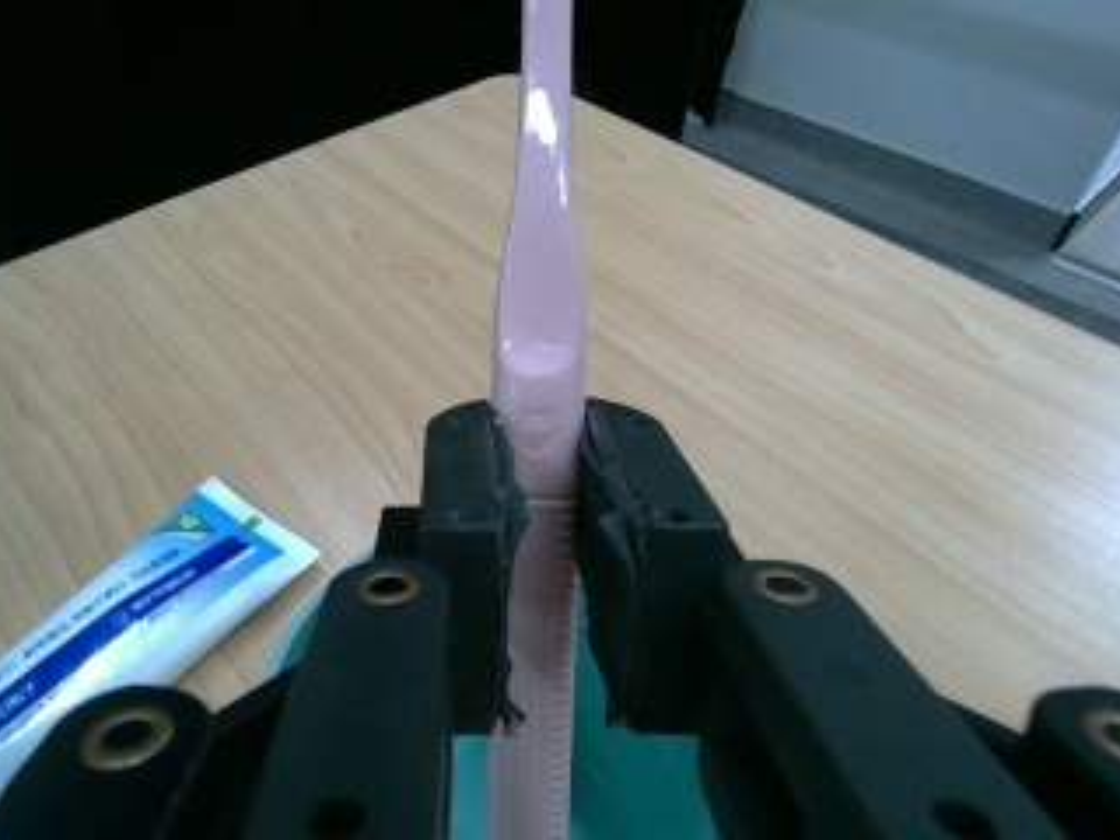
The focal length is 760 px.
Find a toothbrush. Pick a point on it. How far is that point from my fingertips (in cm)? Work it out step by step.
Where the fingertips would meet: pixel (531, 463), depth ≈ 11.2 cm
Toothbrush: pixel (540, 281), depth ≈ 9.6 cm
Forward = object depth − fingertip depth = 9.6 − 11.2 = -1.6 cm
Right of the fingertips ≈ 0.0 cm
Down from the fingertips ≈ -2.4 cm
Distance = √(forward² + right² + down²) = √((-1.6)² + 0.0² + (-2.4)²) = 2.9 cm
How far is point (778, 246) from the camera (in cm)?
38.9
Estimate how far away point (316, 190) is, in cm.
44.9
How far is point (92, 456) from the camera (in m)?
0.313
